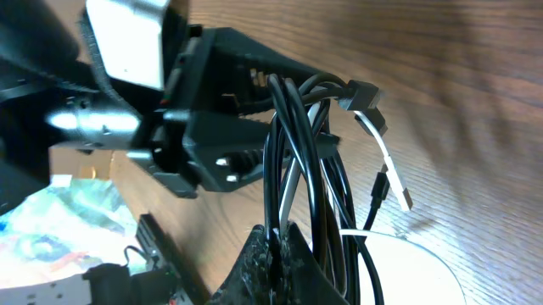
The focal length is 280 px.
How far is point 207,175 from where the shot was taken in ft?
0.488

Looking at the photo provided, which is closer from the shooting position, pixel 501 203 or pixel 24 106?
pixel 24 106

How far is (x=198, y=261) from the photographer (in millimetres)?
484

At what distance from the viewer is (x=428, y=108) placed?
24.3cm

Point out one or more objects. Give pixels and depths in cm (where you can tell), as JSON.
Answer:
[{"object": "thin silver-tipped plug", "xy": [397, 194]}, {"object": "black plug", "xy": [363, 91], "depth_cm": 15.8}, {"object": "cables", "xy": [299, 161]}]

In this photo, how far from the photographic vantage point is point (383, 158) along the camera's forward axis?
26.6 cm

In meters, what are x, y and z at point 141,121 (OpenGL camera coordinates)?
(-0.069, 0.016, -0.149)

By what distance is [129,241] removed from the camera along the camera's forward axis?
1035mm

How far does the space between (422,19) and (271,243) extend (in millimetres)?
269

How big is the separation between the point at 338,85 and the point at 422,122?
13.7cm

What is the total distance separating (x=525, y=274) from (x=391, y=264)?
0.304ft

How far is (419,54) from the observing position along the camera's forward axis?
0.824 feet

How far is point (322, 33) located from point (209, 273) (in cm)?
40.4

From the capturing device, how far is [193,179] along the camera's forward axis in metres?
0.154

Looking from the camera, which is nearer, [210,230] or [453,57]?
[453,57]

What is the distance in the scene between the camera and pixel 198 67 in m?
0.154

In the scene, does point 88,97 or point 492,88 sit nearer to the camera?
point 88,97

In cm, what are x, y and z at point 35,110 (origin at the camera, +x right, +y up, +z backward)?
(-13.8, 2.4, -16.1)
